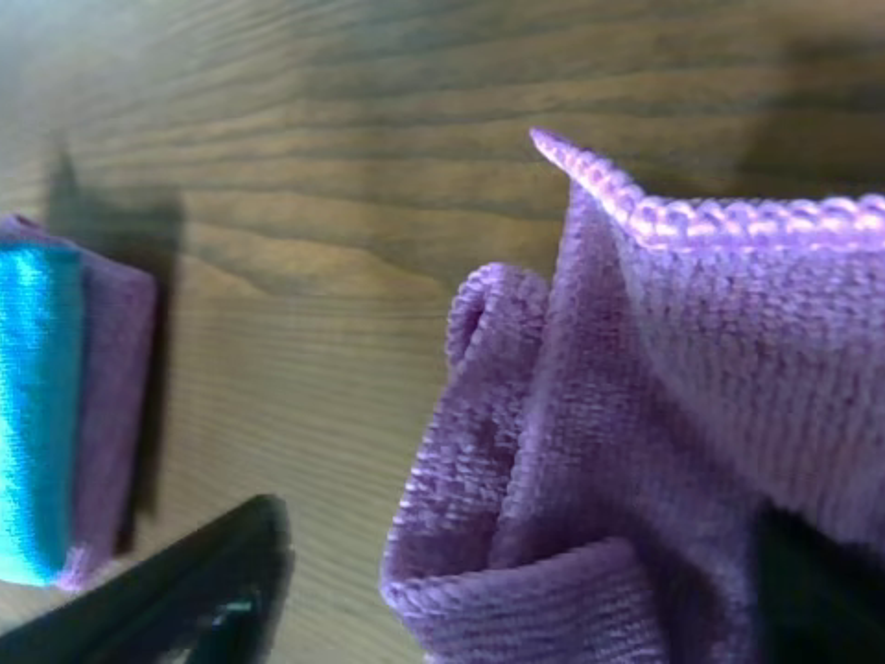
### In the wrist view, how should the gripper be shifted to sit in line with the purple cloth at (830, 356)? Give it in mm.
Aiming the tool tip at the purple cloth at (830, 356) without moving forward requires 47 millimeters to the right and 31 millimeters up.

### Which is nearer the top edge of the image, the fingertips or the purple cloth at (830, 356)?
The purple cloth at (830, 356) is closer to the top edge than the fingertips.

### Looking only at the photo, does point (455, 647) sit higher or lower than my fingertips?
In the photo, point (455, 647) appears lower than the fingertips.

